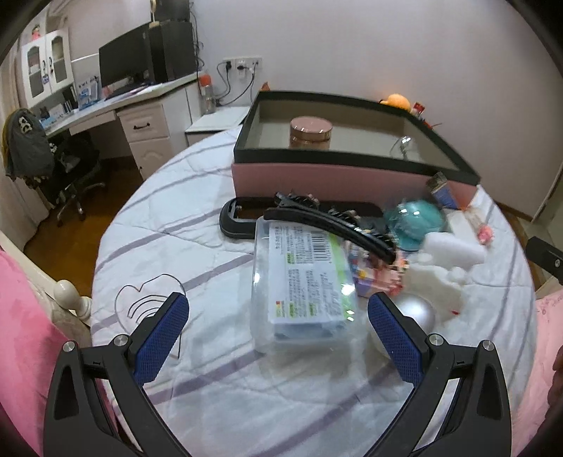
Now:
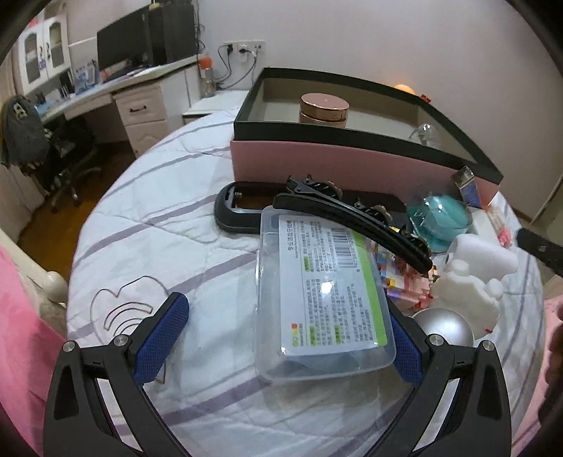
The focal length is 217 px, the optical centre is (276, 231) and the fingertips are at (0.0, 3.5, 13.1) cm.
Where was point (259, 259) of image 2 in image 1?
[254, 258]
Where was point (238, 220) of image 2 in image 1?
[239, 228]
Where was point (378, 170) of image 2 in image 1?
[356, 183]
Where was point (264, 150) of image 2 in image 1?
[259, 171]
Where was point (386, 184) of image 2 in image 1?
[366, 194]
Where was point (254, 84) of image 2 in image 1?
[251, 106]
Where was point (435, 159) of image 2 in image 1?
[409, 169]
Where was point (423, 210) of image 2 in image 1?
[397, 214]
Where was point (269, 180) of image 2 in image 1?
[263, 195]
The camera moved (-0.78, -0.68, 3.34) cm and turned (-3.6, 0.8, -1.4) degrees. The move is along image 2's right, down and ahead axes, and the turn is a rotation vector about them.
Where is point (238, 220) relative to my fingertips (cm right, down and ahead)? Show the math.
Same point in image 1: (239, 228)
Lens distortion: small
Without the rotation = (239, 228) rotated by (3.6, -0.8, 1.4) degrees = (236, 213)
Parallax in y = 213 - 220 = -7 px, too small to triangulate
Estimated depth: about 13.8 cm
Right of the camera = (x - centre x) * depth / focal length = (238 - 276) * 13.8 / 217 = -2.4 cm
Down from the camera = (y - centre y) * depth / focal length = (220 - 231) * 13.8 / 217 = -0.7 cm
From the fingertips = (right, down, depth) - fingertips = (-2.4, -0.7, 13.8) - (0.0, 3.5, 13.1) = (-2.4, -4.2, 0.7) cm
If I closed now, would that point be between the fingertips? no
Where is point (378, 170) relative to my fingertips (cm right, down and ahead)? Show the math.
Same point in image 1: (356, 183)
Lens distortion: too large to triangulate
Estimated depth: about 14.9 cm
Right of the camera: about 7.8 cm
Down from the camera: about -4.7 cm
From the fingertips = (right, down, depth) - fingertips = (7.8, -4.7, 14.9) - (0.0, 3.5, 13.1) = (7.8, -8.2, 1.8) cm
If I closed now, would that point be between the fingertips? no
